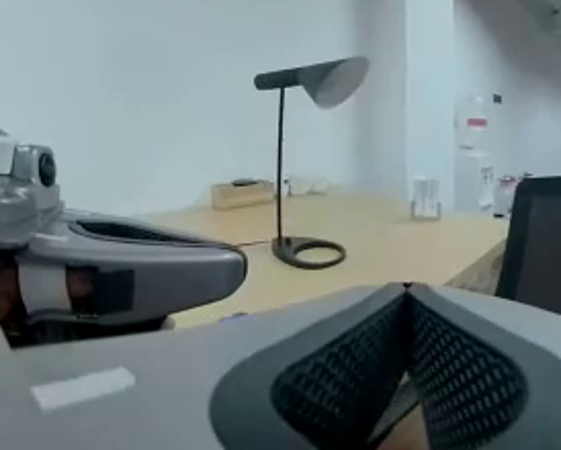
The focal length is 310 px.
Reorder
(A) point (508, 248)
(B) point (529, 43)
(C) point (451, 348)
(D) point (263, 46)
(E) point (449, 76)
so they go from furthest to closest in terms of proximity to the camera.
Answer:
1. (B) point (529, 43)
2. (E) point (449, 76)
3. (D) point (263, 46)
4. (A) point (508, 248)
5. (C) point (451, 348)

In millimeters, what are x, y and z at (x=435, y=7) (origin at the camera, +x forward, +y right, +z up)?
(1364, 838, 1292)

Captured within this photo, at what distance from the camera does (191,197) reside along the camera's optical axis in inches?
53.48

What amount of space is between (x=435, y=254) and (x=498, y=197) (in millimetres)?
2271

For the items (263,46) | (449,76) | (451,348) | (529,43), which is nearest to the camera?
(451,348)

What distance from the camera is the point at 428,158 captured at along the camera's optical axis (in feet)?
5.283

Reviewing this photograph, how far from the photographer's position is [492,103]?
7.564 feet

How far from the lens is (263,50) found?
131.0 centimetres

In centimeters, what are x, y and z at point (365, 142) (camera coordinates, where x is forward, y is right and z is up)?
(169.5, 46.7, 46.6)

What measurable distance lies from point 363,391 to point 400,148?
64.47 inches

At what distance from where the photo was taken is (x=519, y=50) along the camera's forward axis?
7.830 feet

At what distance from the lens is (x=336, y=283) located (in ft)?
2.166

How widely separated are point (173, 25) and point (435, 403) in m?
1.411

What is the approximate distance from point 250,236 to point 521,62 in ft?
11.908

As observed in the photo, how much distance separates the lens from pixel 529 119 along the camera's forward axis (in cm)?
273.6

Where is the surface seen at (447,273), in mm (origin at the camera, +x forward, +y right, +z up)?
(617, 344, -122)

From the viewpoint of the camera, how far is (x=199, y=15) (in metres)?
1.151

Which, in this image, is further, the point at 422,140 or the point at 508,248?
the point at 422,140

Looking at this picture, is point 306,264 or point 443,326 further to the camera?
point 306,264

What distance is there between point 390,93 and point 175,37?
3.598 ft

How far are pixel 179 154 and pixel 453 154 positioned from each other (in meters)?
1.559

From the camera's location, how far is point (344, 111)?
1.590m

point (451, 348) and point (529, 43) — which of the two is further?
point (529, 43)
